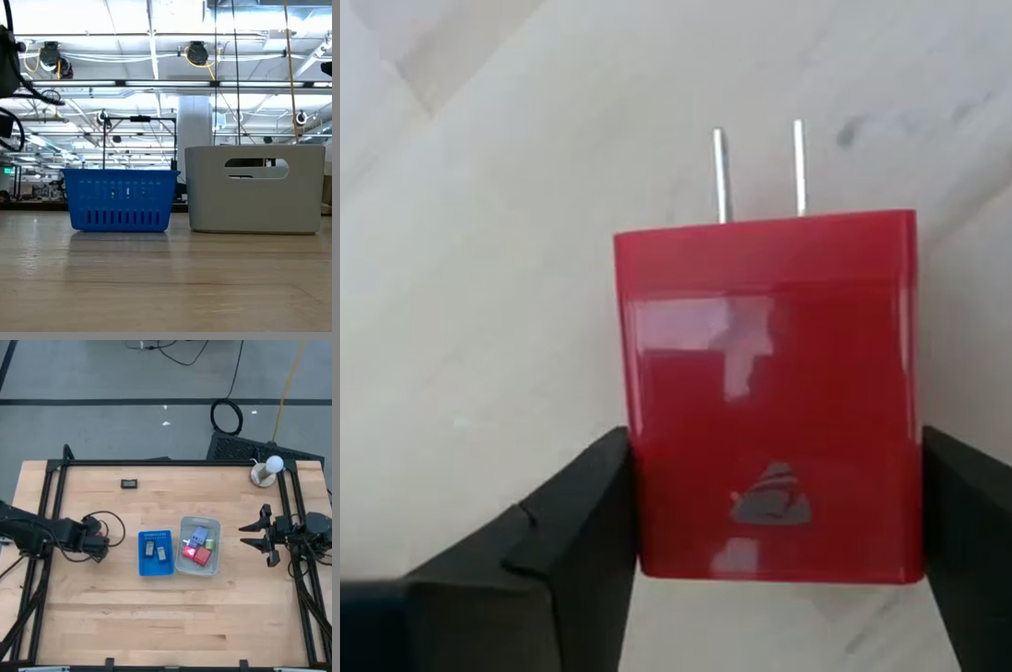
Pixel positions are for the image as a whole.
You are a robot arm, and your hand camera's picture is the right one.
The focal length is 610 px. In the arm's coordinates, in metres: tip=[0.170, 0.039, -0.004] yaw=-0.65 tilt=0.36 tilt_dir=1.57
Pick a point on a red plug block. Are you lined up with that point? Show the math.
Red plug block: pixel (768, 420)
Spot straight below the gripper: (768, 448)
Gap right in the image: about 0.002 m
Gap up in the image: about 0.009 m
Image right, in the arm's axes = (cos(yaw), sin(yaw)) = (cos(-0.65), sin(-0.65)) = (0.796, -0.605)
Image up, in the arm's axes = (-sin(yaw), cos(yaw)) = (0.605, 0.796)
Move = gap right * image right + gap up * image up = 0.002 * (0.796, -0.605) + 0.009 * (0.605, 0.796) = (0.007, 0.006) m
Target = tip + move = (0.170, 0.039) + (0.007, 0.006) = (0.177, 0.045) m
Distance to move = sqrt(0.007^2 + 0.006^2) = 0.009 m
Lined up (within 0.02 m)? 0.009 < 0.02, so yes
